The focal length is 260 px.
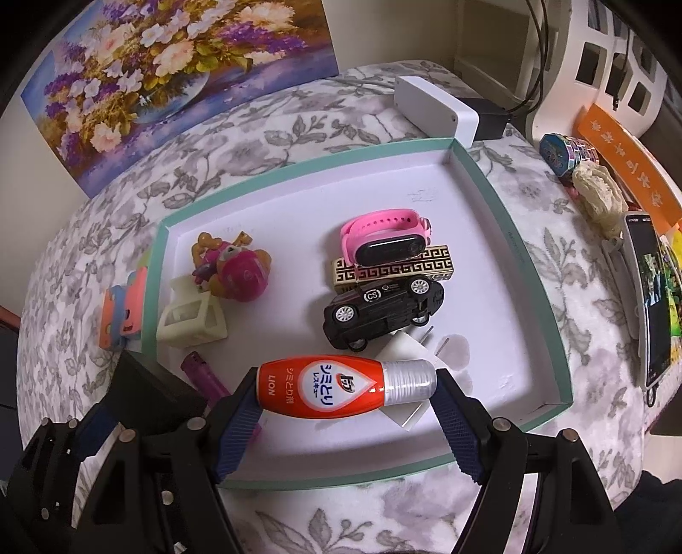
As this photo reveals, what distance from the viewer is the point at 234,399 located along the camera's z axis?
3.49 inches

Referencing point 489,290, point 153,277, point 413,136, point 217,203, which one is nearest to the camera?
point 489,290

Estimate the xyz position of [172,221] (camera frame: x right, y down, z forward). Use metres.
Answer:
(-0.171, -0.078, 0.210)

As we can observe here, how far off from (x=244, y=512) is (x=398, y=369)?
167 millimetres

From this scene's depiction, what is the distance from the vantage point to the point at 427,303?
0.477 feet

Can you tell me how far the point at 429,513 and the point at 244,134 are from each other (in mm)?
434

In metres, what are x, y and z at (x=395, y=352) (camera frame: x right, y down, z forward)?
(0.027, 0.028, 0.138)

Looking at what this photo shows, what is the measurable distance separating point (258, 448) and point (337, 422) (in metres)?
0.06

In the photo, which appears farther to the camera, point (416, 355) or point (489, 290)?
point (489, 290)

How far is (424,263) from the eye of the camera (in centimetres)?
16.5

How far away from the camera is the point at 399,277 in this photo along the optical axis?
16.5 centimetres

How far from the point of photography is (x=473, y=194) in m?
0.19

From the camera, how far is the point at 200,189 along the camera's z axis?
0.25 meters

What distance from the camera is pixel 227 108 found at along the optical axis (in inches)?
12.56

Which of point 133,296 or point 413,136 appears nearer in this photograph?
point 133,296

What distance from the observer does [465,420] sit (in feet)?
0.25

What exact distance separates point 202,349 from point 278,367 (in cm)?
11.8
